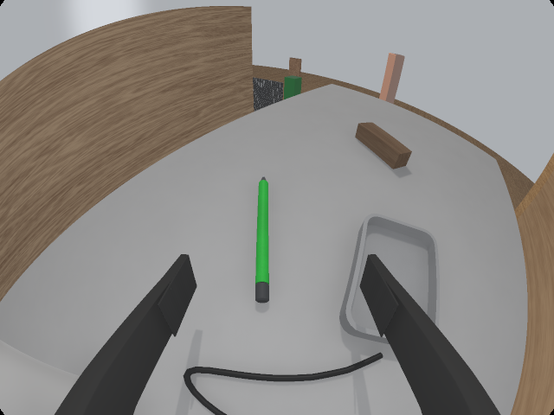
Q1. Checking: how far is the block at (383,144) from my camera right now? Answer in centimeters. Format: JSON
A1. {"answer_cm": 25.3}

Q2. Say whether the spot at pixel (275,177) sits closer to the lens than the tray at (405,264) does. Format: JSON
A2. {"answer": false}

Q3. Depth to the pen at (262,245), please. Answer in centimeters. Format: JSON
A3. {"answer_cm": 16.0}

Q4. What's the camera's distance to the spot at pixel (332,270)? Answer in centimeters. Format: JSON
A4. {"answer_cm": 15.7}

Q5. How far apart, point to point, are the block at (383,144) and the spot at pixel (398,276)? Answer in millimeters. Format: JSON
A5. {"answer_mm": 181}

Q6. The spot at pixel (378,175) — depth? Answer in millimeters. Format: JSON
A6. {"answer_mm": 240}

